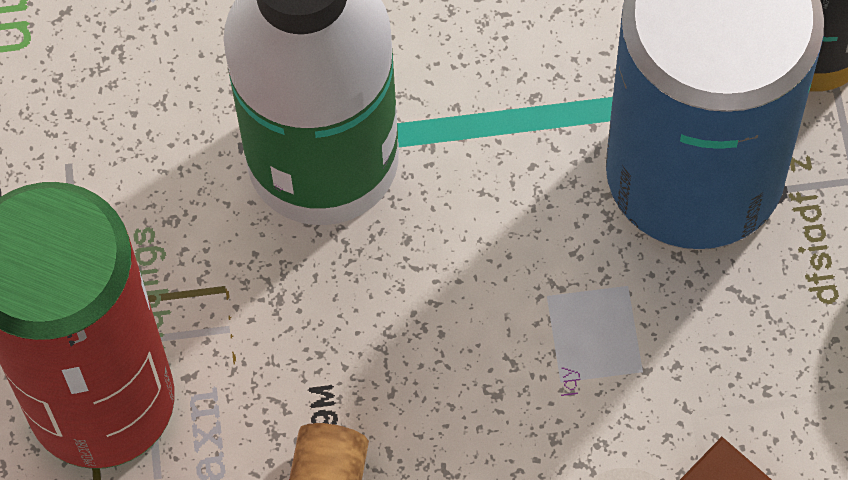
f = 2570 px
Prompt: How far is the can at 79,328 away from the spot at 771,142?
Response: Roughly 0.242 meters

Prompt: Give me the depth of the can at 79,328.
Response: Roughly 0.788 meters

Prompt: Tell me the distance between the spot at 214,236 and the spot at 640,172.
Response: Roughly 0.161 meters

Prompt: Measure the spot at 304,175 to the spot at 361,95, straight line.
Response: Roughly 0.054 meters

